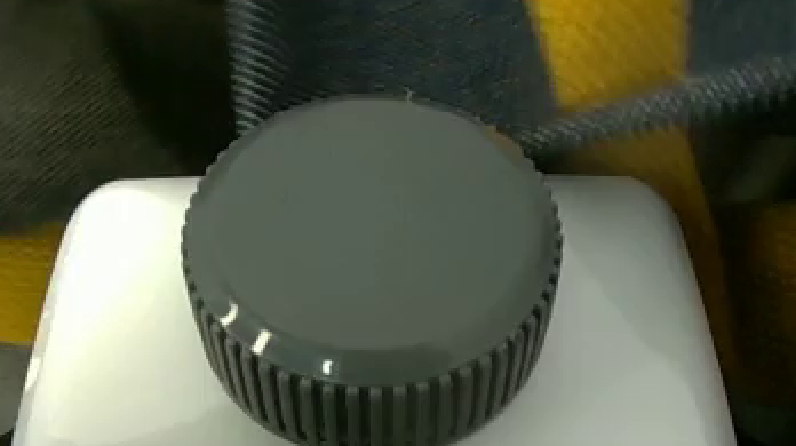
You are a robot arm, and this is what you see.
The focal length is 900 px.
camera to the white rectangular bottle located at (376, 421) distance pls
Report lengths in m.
0.076

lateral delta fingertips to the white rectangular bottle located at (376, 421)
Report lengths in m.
0.001 to the right

